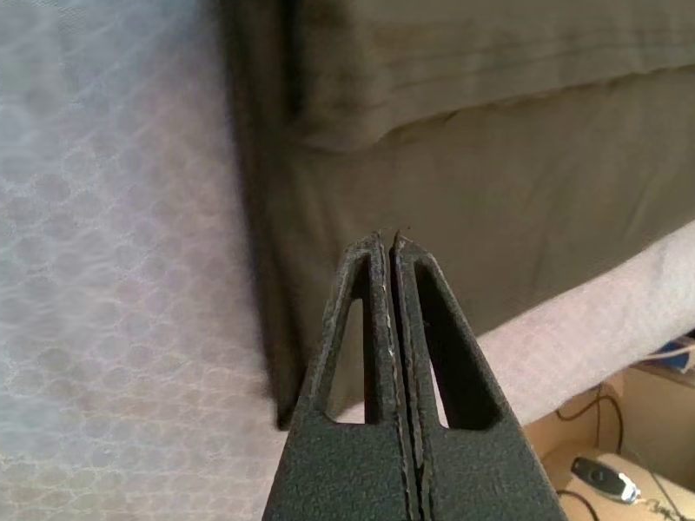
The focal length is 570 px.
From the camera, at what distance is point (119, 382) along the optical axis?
14.7 cm

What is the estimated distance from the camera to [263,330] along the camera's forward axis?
0.571 ft

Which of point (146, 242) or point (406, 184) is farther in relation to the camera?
point (406, 184)

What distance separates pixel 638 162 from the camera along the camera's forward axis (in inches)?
11.37

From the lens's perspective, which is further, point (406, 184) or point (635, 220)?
point (635, 220)

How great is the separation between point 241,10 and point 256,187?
0.150 feet

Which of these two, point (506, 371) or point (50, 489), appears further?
point (506, 371)

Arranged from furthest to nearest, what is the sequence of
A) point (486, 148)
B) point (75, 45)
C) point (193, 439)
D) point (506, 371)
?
1. point (506, 371)
2. point (486, 148)
3. point (193, 439)
4. point (75, 45)

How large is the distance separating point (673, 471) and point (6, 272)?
5.152 ft

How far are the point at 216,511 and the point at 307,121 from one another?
12.8 centimetres

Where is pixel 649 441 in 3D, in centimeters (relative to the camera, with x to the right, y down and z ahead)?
(74.0, 44.6, 138.6)

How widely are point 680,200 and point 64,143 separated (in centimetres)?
32.0

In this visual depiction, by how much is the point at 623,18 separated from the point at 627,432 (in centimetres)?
143.7

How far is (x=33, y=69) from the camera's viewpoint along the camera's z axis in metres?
0.119

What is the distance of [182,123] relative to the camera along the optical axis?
0.471 feet

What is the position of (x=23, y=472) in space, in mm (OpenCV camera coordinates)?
(-81, 53, 138)

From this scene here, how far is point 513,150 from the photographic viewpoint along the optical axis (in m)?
0.229

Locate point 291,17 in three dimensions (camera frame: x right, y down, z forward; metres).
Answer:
(-0.015, -0.064, 0.149)

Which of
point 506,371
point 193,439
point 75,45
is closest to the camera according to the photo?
point 75,45

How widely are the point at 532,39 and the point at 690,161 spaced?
16.6cm

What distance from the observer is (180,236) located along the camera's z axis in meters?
0.149

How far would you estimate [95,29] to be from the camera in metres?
0.125

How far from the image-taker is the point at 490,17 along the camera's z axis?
0.658 ft
